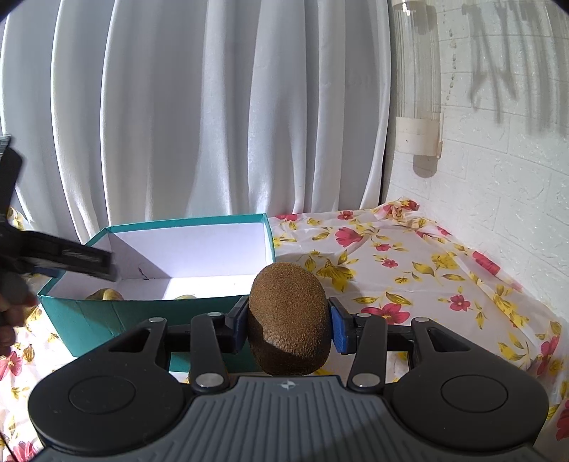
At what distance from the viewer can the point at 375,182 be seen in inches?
27.56

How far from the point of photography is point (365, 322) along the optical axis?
3.63 inches

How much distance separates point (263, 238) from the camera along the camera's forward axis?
41.7 centimetres

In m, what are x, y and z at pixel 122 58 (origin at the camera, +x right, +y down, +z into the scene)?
(-0.338, -0.372, 0.368)

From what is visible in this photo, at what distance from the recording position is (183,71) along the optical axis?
0.45m

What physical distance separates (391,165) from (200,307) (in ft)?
2.11

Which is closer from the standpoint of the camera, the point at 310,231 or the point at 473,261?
the point at 473,261

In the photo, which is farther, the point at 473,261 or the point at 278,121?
the point at 278,121

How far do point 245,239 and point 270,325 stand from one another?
317 mm

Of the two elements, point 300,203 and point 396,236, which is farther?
point 300,203

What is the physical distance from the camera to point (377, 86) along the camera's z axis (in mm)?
581

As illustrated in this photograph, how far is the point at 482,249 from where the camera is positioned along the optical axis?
43.2 centimetres

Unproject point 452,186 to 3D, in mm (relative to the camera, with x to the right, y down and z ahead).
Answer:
(358, -115, 489)

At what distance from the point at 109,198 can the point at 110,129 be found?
0.512ft

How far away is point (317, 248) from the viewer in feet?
1.74

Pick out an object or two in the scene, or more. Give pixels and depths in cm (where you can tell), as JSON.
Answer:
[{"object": "brown kiwi", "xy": [288, 316], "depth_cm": 10.7}, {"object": "clear tube holder", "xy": [418, 89]}, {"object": "white brick wall", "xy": [498, 178], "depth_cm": 36.8}, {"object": "box", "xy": [107, 316], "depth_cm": 21.1}]

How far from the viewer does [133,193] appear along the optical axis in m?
0.52

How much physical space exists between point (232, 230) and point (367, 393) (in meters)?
0.37
